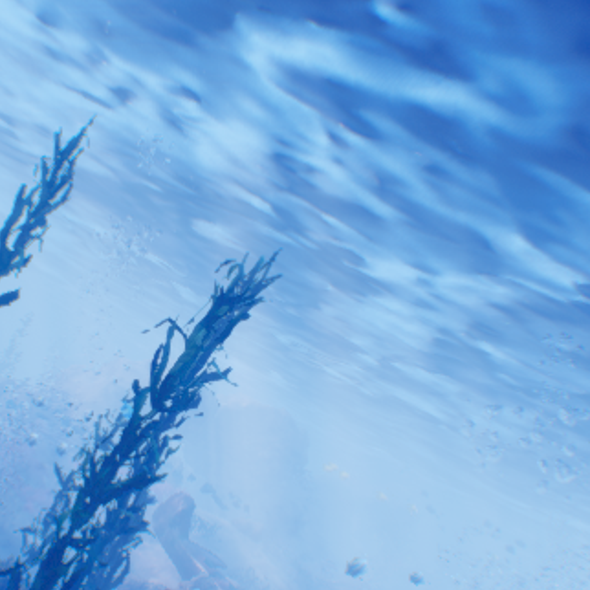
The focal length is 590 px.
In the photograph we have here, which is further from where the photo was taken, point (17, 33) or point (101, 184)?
point (101, 184)

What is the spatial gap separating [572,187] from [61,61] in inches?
489

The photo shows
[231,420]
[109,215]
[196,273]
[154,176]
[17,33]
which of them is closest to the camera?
[17,33]

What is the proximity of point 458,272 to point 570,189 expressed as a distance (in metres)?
5.07

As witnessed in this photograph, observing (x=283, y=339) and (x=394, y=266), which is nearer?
(x=394, y=266)

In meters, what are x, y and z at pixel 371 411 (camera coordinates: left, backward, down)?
(-4.95, -41.73, 8.28)

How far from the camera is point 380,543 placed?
175 ft

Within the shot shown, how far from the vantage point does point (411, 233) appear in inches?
638

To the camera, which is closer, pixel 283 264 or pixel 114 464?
pixel 114 464

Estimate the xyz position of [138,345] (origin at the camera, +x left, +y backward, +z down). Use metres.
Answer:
(20.86, -74.58, 6.74)

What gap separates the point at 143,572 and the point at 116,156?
49.6ft

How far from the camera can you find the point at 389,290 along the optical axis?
66.7 ft

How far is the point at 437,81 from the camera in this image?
1103cm

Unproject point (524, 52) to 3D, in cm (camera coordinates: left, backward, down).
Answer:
(-318, -983, -343)

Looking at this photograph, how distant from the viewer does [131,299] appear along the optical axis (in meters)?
44.6

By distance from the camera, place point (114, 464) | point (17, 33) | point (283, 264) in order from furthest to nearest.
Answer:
point (283, 264), point (17, 33), point (114, 464)

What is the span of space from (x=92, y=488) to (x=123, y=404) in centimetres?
438

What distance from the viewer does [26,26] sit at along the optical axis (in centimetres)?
1468

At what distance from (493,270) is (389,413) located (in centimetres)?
2467

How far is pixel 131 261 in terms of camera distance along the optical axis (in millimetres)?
32779

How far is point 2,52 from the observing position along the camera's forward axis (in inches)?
647

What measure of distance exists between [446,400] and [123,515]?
77.0 ft

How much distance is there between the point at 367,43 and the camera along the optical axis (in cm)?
1084
